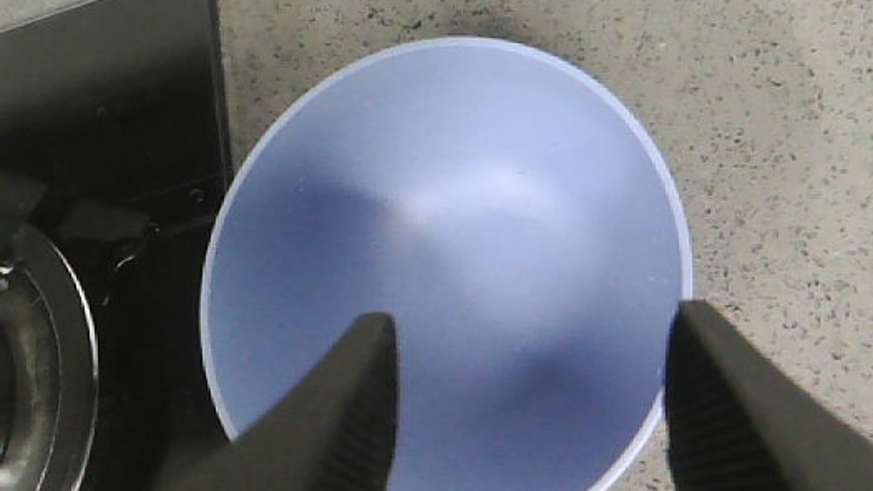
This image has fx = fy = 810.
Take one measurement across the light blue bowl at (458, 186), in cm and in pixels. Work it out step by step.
True size ~ 15.2 cm
Edge pixels: (263, 137), (643, 443)
Size in the image = sqrt((643 - 263)**2 + (443 - 137)**2) = 488 px
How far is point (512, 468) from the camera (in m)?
0.250
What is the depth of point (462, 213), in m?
0.314
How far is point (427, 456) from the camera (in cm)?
26.3
